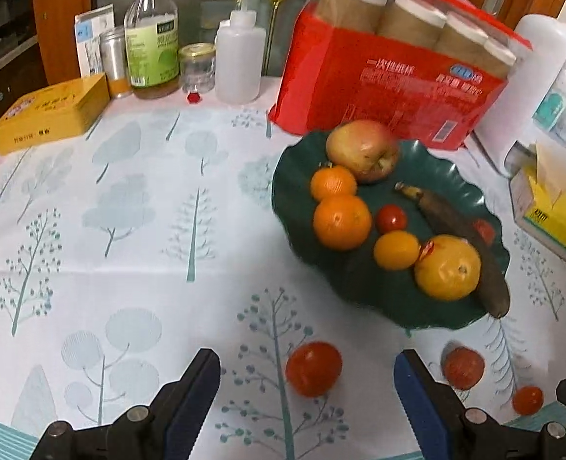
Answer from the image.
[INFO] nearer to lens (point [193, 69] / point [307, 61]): Point [307, 61]
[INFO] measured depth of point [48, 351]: 164 mm
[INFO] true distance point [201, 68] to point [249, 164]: 194 mm
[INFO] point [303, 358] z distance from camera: 167 mm
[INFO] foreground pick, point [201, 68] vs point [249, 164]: Point [249, 164]
